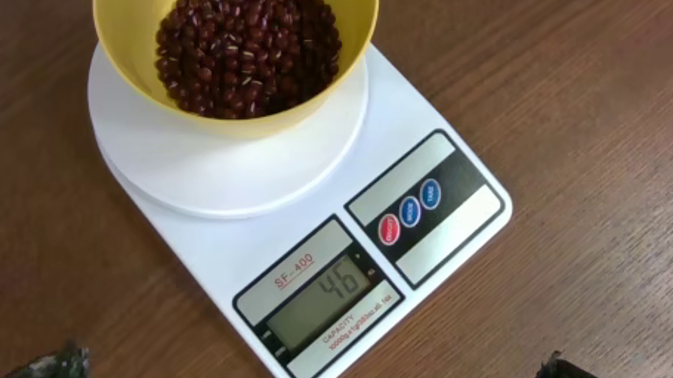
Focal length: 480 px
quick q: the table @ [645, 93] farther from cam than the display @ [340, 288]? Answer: yes
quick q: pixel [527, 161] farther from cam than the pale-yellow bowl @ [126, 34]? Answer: yes
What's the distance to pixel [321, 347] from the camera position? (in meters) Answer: 0.231 m
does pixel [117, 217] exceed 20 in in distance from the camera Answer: no
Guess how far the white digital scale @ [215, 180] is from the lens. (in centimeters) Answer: 23.2 cm
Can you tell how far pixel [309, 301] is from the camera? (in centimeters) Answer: 23.4 cm
